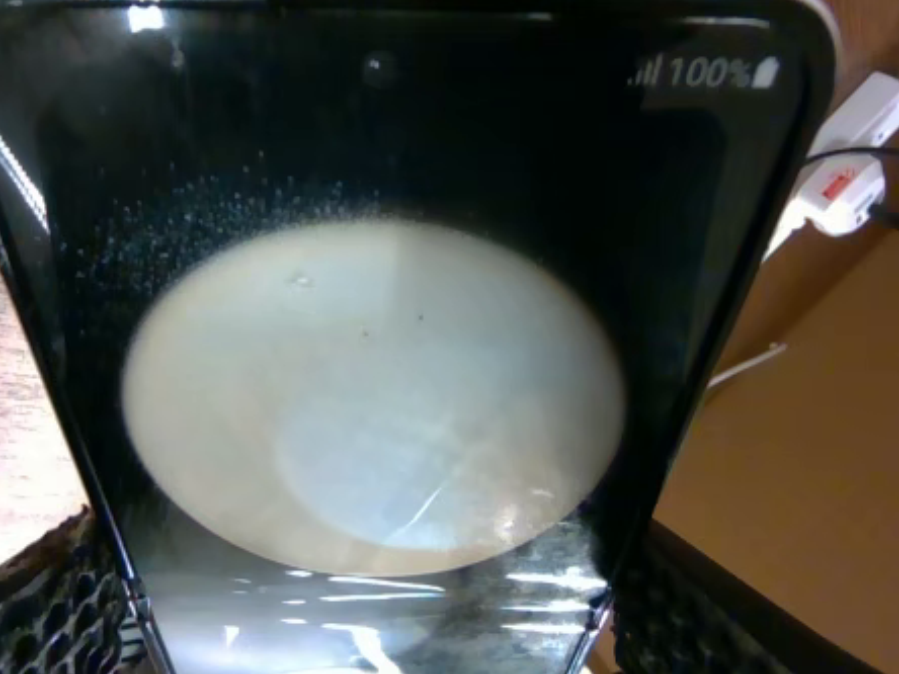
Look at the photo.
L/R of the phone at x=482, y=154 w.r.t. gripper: Right
